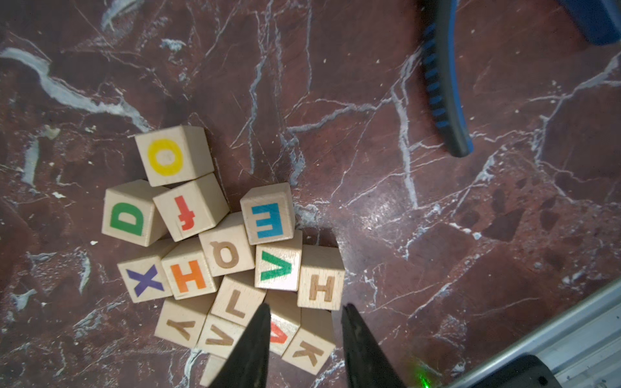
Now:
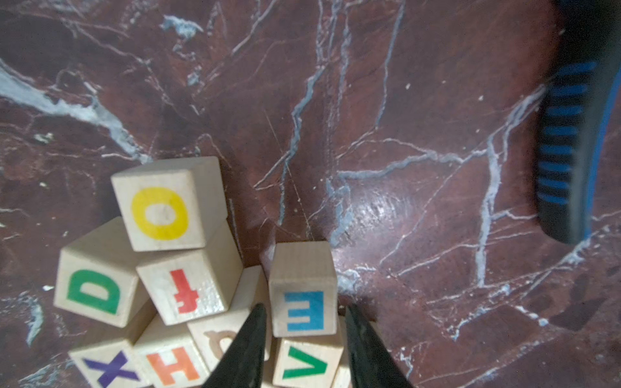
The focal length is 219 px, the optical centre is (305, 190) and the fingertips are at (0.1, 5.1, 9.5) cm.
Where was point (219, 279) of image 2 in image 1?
[207, 203]
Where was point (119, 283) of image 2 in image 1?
[142, 210]
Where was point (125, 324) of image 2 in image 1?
[148, 243]
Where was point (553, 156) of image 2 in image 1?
[431, 92]
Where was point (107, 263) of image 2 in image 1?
[134, 197]
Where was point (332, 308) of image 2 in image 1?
[286, 216]
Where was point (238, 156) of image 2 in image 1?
[217, 125]
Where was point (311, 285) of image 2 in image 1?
[268, 199]
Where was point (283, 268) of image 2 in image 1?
[251, 195]
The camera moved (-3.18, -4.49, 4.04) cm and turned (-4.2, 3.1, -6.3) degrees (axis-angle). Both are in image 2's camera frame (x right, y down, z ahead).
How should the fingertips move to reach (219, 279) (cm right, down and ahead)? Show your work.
Match in image 1: (207, 203)
Lens distortion: small
Corrected for the turn = (207, 203) rotated by (4.2, -3.1, 6.3) degrees = (192, 175)
Parallax in y = 175 - 279 = -104 px
Pixels from centre = 175 - 190 = -15 px
Depth = (focal length * move down - pixels from centre * move ahead) / parallax = (219 * (-4.49) - (-15) * 4.04) / (-104) = (-983.31 - (-60.6)) / (-104) = -922.71 / (-104) = 8.9 cm
Right of the camera: about -3.5 cm
Down from the camera: about 3.4 cm
Offset = (right, down, depth) - fingertips = (-3.5, 3.4, 8.9) - (0.1, 5.1, 9.5) = (-3.6, -1.7, -0.6) cm
Between the fingers? maybe
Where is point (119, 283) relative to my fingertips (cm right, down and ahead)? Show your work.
Match in image 1: (142, 210)
Lens distortion: small
Corrected for the turn = (142, 210) rotated by (4.2, -3.1, 6.3) degrees = (123, 175)
Parallax in y = 175 - 283 = -108 px
Pixels from centre = 175 - 190 = -15 px
Depth = (focal length * move down - pixels from centre * move ahead) / parallax = (219 * (-4.49) - (-15) * 4.04) / (-108) = (-983.31 - (-60.6)) / (-108) = -922.71 / (-108) = 8.5 cm
Right of the camera: about -7.3 cm
Down from the camera: about 3.4 cm
Offset = (right, down, depth) - fingertips = (-7.3, 3.4, 8.5) - (0.1, 5.1, 9.5) = (-7.4, -1.7, -1.0) cm
Between the fingers? no
